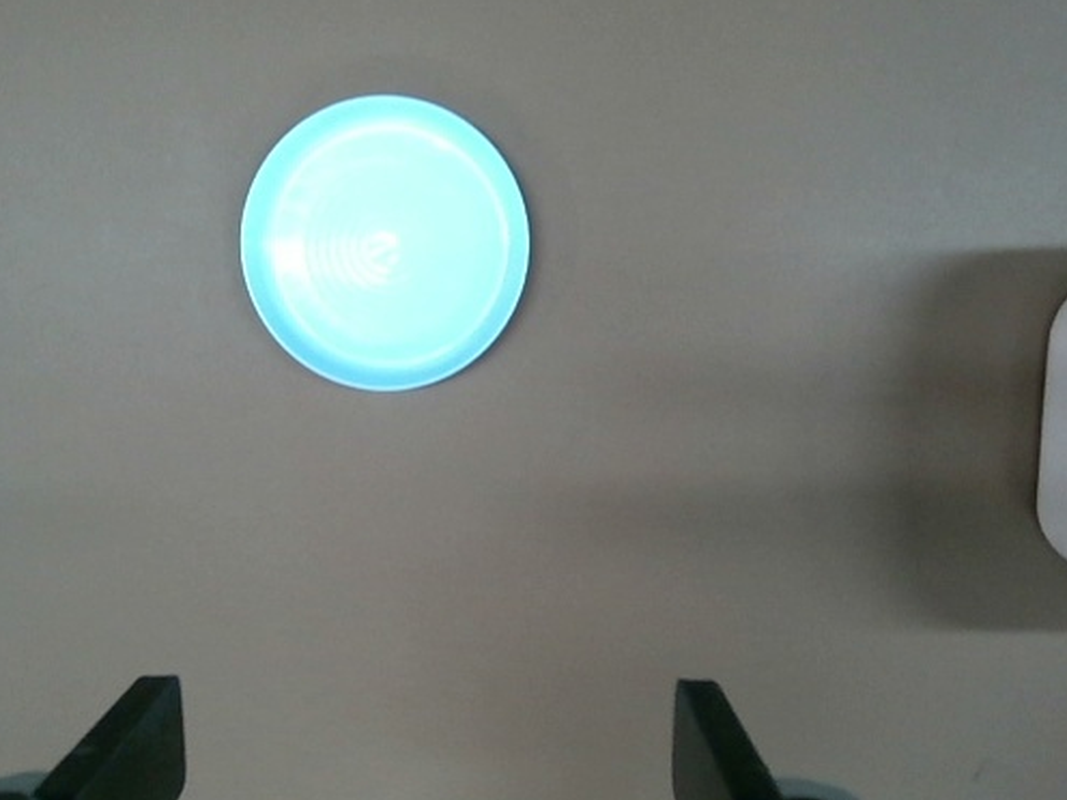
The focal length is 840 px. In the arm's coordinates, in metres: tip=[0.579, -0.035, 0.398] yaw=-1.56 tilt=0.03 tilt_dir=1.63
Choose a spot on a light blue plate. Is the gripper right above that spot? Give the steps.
Light blue plate: at (383, 235)
Going straight down, the gripper lands at: (483, 450)
Error right in the image ≈ -0.060 m
Error up in the image ≈ 0.143 m
Image right, in the arm's axes = (cos(yaw), sin(yaw)) = (cos(-1.56), sin(-1.56)) = (0.011, -1.000)
Image up, in the arm's axes = (-sin(yaw), cos(yaw)) = (1.000, 0.011)
Move = error right * image right + error up * image up = -0.060 * (0.011, -1.000) + 0.143 * (1.000, 0.011) = (0.142, 0.062) m
New position = tip + move = (0.579, -0.035) + (0.142, 0.062) = (0.721, 0.027) m
Distance to move = sqrt(0.142^2 + 0.062^2) = 0.155 m
Lined up (within 0.02 m)? 0.155 >= 0.02, so no
